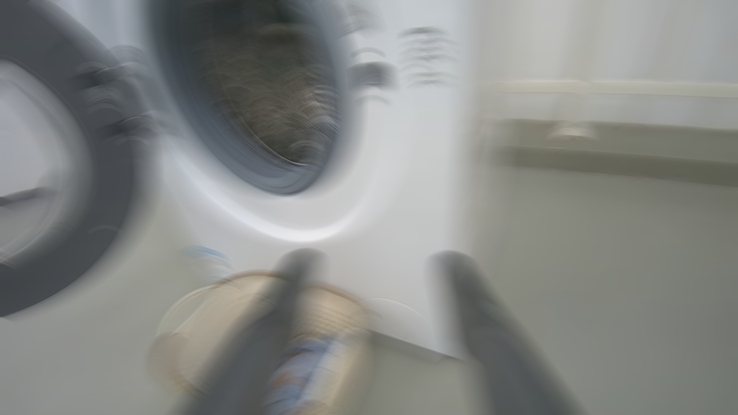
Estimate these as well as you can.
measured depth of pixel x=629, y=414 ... 42.6 centimetres.
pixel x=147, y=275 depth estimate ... 82.2 centimetres.
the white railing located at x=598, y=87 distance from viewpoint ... 89.5 centimetres.
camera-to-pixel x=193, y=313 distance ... 72.5 centimetres.
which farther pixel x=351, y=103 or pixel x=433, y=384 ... Pixel x=433, y=384.
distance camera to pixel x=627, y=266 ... 64.2 centimetres.
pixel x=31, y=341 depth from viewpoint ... 67.7 centimetres.
